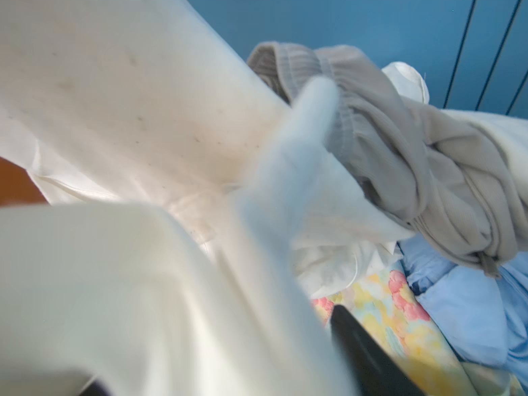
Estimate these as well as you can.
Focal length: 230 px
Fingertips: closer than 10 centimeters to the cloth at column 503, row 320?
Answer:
No
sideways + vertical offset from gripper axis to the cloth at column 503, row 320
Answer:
23.3 centimeters right and 10.9 centimeters down
